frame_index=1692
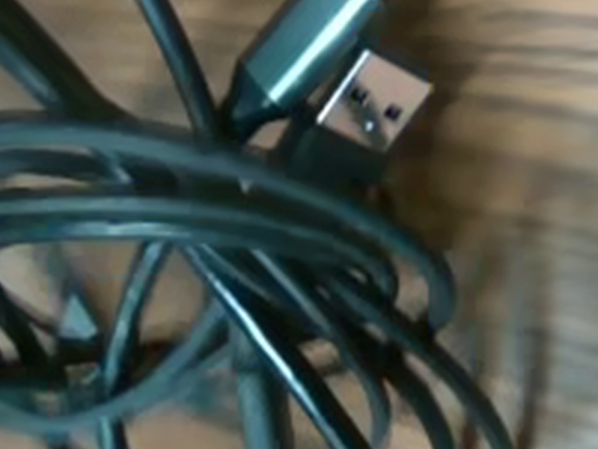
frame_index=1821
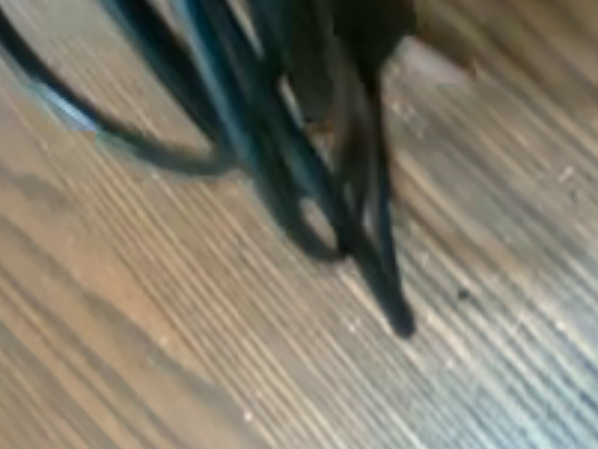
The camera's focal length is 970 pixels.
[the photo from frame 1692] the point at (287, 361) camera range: 16.6 cm
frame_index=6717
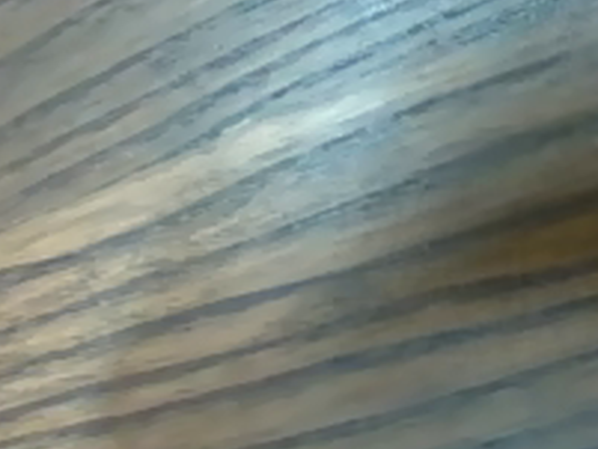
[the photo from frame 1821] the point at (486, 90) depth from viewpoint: 17.9 cm
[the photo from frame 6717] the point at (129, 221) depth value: 14.4 cm
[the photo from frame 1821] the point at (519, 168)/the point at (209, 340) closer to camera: the point at (519, 168)
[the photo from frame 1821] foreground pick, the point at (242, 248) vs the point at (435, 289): the point at (435, 289)
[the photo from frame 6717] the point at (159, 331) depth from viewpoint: 14.5 cm
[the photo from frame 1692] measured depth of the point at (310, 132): 14.9 cm
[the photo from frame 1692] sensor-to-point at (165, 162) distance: 15.1 cm
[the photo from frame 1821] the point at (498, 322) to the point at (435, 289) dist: 1.5 cm
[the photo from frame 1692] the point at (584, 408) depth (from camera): 16.6 cm
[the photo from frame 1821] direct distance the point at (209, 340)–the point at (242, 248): 2.7 cm
